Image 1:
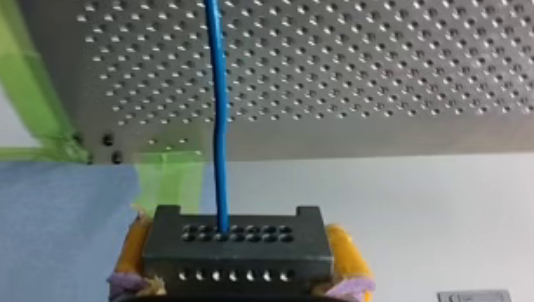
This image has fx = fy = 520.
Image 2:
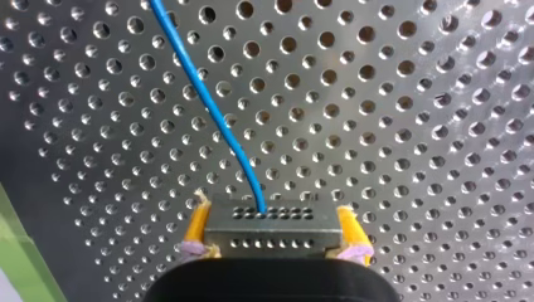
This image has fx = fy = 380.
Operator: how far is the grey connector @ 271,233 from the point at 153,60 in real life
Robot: 14.0 cm
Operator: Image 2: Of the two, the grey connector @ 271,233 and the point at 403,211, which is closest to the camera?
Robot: the grey connector @ 271,233
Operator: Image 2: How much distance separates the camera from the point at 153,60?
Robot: 21.8 cm
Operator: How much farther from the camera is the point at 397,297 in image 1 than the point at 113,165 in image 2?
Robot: 65.1 cm
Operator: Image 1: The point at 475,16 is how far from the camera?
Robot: 39.1 cm
